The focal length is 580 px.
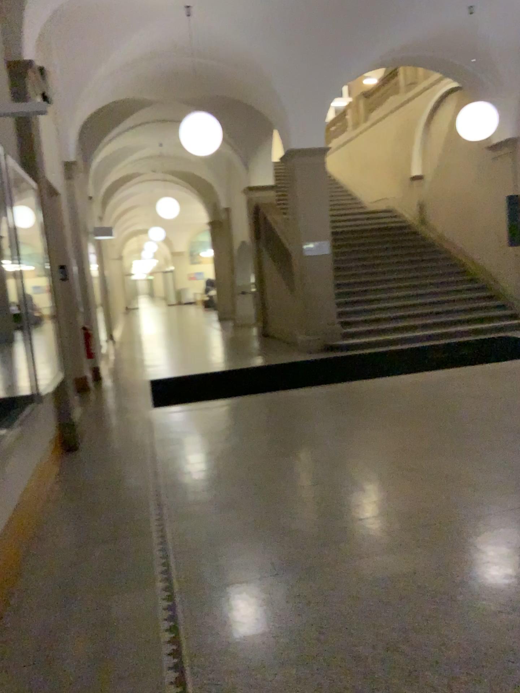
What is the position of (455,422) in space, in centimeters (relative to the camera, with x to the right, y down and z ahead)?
(164, 70, 484)

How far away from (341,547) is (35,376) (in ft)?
6.89

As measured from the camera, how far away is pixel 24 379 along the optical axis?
3.30 meters

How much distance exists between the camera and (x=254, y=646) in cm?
215

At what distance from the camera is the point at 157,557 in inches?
114

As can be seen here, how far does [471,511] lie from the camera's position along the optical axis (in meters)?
3.13

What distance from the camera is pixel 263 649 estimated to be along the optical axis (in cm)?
213

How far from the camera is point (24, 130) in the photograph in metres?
4.71

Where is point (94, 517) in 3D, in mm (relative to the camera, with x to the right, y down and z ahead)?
(-985, 1070, 3484)

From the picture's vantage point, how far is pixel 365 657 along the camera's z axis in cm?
204

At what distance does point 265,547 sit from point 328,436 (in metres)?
2.09

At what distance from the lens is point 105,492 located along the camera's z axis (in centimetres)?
388

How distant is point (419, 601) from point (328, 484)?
139 cm

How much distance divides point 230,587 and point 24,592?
3.15 feet

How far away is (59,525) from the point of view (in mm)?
3406

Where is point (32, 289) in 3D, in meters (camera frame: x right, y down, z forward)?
(-1.39, -0.30, 3.56)

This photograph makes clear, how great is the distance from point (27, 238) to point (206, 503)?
1978 mm

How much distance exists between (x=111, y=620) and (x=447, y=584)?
142cm
